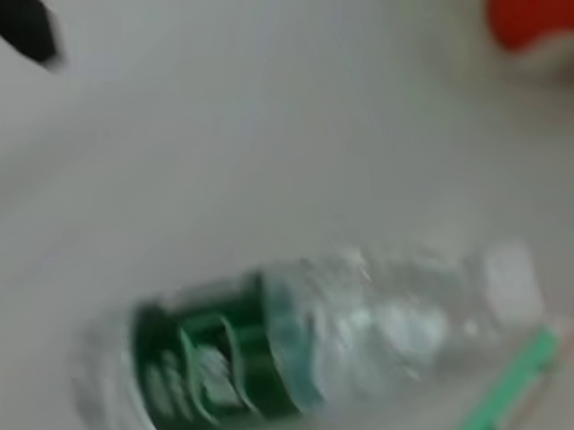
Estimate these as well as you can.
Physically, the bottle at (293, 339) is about 7.2 inches in length.
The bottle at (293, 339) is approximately 2.2 inches in width.
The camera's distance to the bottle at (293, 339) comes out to 16.0 inches.
